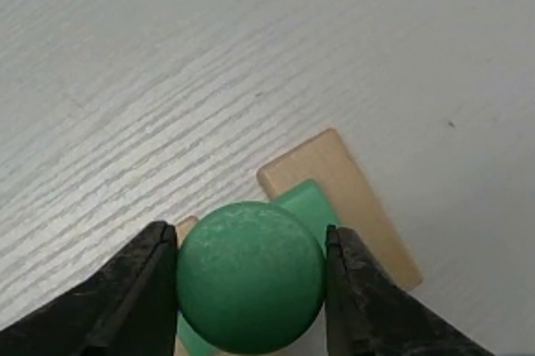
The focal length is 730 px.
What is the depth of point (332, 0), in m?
0.26
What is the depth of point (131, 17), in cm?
25.6
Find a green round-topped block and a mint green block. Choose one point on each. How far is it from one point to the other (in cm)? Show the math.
Green round-topped block: at (249, 279), depth ~ 13.6 cm
Mint green block: at (320, 211), depth ~ 22.2 cm
Offset across the image ~ 1.9 cm
Depth offset = 22.2 - 13.6 = 8.6 cm
Distance = sqrt(offset across the image**2 + depth offset**2) = sqrt(1.9**2 + 8.6**2) = 8.8 cm
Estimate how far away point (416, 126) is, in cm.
25.7
